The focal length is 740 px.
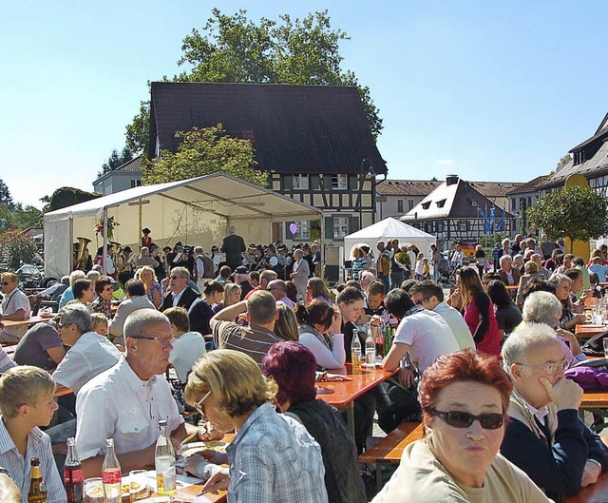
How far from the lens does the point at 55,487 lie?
10.2 feet

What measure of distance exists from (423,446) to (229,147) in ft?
98.4

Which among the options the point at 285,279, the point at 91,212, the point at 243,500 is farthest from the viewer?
the point at 285,279

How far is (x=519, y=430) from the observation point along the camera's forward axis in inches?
119

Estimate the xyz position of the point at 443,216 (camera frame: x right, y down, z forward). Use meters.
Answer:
(12.82, -3.24, 67.94)

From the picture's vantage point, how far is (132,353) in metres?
3.64

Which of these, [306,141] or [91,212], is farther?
[306,141]

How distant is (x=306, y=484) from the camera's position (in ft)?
8.58

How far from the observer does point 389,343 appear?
22.9ft

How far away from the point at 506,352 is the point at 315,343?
104 inches

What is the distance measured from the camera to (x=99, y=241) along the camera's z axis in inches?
846

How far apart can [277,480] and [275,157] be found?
124ft

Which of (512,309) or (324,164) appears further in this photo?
(324,164)

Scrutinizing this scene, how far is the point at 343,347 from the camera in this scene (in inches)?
236

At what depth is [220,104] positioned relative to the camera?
134 ft

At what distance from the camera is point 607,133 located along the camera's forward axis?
46.2 meters

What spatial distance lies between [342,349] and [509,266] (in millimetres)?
8311

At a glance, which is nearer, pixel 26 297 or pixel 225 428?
pixel 225 428

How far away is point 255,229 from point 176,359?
57.5 ft

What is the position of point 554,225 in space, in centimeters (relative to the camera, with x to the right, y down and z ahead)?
(915, -94, 2695)

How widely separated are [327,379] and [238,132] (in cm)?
3544

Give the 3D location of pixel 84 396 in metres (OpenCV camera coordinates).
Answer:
(-1.04, 0.68, 3.49)

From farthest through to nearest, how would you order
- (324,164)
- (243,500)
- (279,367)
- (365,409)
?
(324,164) > (365,409) > (279,367) > (243,500)
